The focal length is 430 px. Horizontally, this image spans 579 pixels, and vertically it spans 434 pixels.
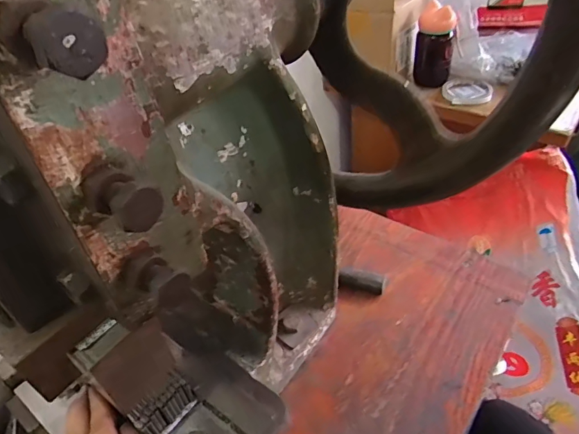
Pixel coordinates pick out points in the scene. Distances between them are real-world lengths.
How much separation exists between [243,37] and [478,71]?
745 millimetres

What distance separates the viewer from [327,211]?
40.0cm

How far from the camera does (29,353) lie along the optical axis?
21.2 cm

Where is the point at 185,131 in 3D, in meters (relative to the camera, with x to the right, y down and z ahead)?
(-0.069, -0.057, 0.284)

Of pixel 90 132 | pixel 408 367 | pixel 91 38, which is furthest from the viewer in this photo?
pixel 408 367

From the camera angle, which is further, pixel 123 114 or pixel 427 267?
pixel 427 267

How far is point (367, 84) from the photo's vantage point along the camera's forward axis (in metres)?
0.351

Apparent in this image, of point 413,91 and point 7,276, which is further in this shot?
point 413,91

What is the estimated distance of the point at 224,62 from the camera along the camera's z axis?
25.0 centimetres

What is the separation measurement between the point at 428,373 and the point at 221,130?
306 mm

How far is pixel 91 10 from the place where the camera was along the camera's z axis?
0.133 meters

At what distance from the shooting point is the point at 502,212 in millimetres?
754

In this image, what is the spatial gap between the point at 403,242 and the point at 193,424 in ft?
1.126

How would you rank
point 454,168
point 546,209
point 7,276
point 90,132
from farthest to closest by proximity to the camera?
1. point 546,209
2. point 454,168
3. point 7,276
4. point 90,132

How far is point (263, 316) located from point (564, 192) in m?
0.628

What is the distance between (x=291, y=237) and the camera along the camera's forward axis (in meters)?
0.455

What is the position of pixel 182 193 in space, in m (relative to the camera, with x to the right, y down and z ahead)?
(-0.048, -0.010, 0.193)

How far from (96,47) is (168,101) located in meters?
0.118

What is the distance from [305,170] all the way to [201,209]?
161 mm

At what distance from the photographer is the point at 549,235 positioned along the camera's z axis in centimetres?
73.8

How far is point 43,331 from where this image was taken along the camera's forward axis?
0.717 ft

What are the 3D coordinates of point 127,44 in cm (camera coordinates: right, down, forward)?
(-5.6, -5.9, 14.8)

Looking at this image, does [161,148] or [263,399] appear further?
[263,399]
